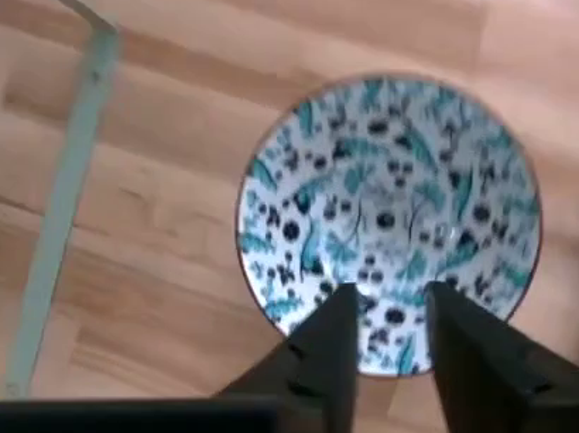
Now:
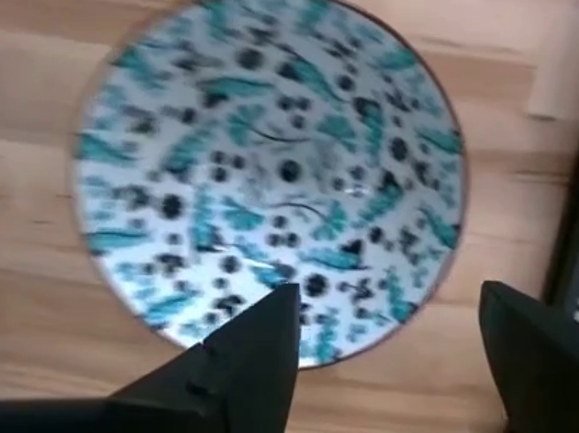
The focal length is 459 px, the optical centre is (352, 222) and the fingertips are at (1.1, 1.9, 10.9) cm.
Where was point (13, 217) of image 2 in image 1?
[151, 225]
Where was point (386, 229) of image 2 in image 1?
[461, 276]
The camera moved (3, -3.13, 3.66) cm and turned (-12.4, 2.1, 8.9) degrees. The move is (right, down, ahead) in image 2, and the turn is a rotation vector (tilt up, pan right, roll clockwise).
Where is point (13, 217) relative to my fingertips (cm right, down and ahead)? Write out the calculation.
Match in image 1: (151, 225)
Lens distortion: small
Corrected for the turn = (151, 225) rotated by (12.4, -2.1, -8.9) degrees = (123, 158)
Shift in x = 123 − 13 = 110 px
Pixels from centre = 123 − 352 = -229 px
Depth = (focal length × move right − pixels from centre × move ahead) ÷ shift = (459 × 3 − (-229) × 3.66) ÷ 110 = (1377 − (-838.14)) ÷ 110 = 2215.14 ÷ 110 = 20.1 cm
Right of the camera ≈ -15.1 cm
Down from the camera ≈ -0.2 cm
Offset = (right, down, depth) − fingertips = (-15.1, -0.2, 20.1) − (1.1, 1.9, 10.9) = (-16.2, -2.1, 9.2) cm
Between the fingers? no
